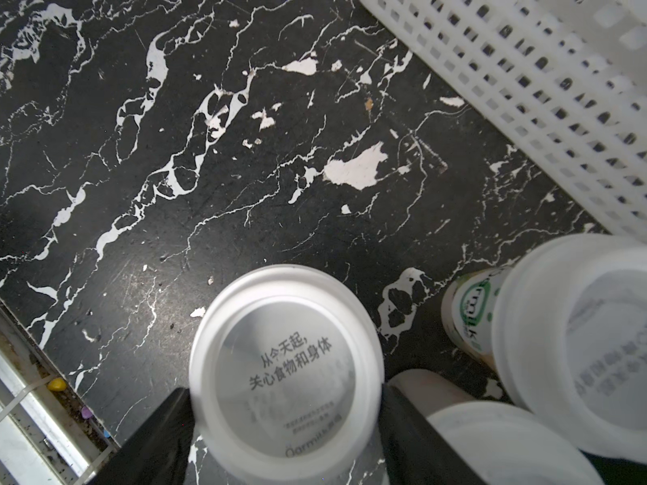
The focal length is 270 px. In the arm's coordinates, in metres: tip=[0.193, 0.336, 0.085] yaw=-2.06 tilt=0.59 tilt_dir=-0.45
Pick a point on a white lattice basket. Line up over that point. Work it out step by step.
White lattice basket: at (574, 78)
Where the gripper would land: (290, 350)
Gap right in the picture ≈ 0.114 m
Gap up in the picture ≈ 0.115 m
Picture right, in the arm's axes = (cos(yaw), sin(yaw)) = (cos(-2.06), sin(-2.06)) = (-0.470, -0.883)
Picture up, in the arm's axes = (-sin(yaw), cos(yaw)) = (0.883, -0.470)
Move = gap right × picture right + gap up × picture up = 0.114 × (-0.470, -0.883) + 0.115 × (0.883, -0.470) = (0.048, -0.155) m
Target = tip + move = (0.193, 0.336) + (0.048, -0.155) = (0.241, 0.181) m
Length of the move = √(0.048² + (-0.155)²) = 0.162 m
Lined up before moving (within 0.02 m)? 0.162 ≥ 0.02, so no
